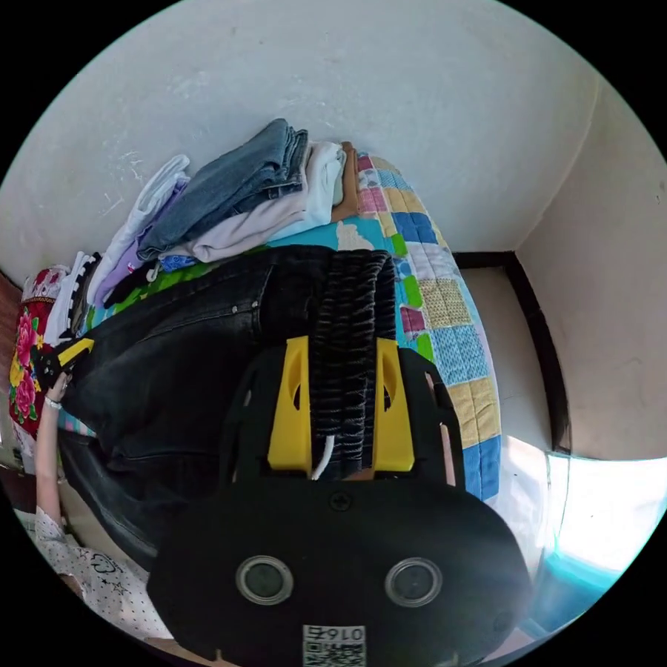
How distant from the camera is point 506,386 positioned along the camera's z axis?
2.445 feet

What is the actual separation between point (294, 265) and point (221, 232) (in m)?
0.147

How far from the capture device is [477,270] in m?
0.966

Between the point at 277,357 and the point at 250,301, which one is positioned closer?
the point at 277,357

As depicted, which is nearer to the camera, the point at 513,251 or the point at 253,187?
the point at 253,187

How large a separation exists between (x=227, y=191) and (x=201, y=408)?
0.922ft

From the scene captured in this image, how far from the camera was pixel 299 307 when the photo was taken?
0.229 metres

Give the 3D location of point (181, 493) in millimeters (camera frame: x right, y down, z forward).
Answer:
(-188, 191, 166)

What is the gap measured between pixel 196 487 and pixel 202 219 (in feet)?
1.114

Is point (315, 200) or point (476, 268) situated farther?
point (476, 268)

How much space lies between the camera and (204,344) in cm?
24.4

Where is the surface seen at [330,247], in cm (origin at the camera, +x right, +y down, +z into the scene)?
(-0.5, -13.0, 29.8)

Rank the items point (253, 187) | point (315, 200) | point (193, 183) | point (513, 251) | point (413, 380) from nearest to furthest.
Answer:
point (413, 380) < point (253, 187) < point (315, 200) < point (193, 183) < point (513, 251)

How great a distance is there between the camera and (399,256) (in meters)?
0.267

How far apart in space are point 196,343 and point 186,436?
0.394 ft

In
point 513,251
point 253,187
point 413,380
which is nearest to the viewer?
point 413,380

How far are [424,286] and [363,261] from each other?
11.1 cm

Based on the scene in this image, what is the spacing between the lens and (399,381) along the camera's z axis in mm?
85

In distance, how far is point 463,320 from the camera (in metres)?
0.255

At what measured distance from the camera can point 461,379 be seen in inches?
8.64

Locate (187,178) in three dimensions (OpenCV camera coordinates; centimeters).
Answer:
(-39.9, -42.1, 39.4)

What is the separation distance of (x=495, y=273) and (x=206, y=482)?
1412mm

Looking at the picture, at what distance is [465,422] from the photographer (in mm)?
198
